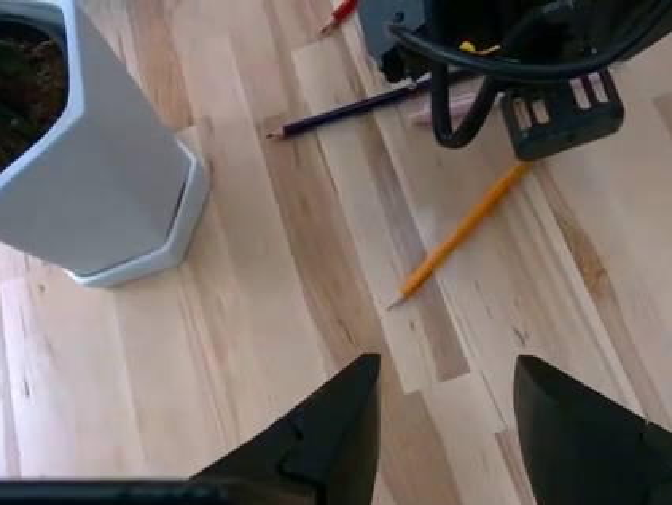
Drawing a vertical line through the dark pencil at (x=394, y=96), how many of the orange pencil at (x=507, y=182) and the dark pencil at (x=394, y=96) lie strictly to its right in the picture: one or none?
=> one
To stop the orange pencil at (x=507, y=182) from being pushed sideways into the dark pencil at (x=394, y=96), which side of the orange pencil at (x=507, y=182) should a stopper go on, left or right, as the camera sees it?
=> left
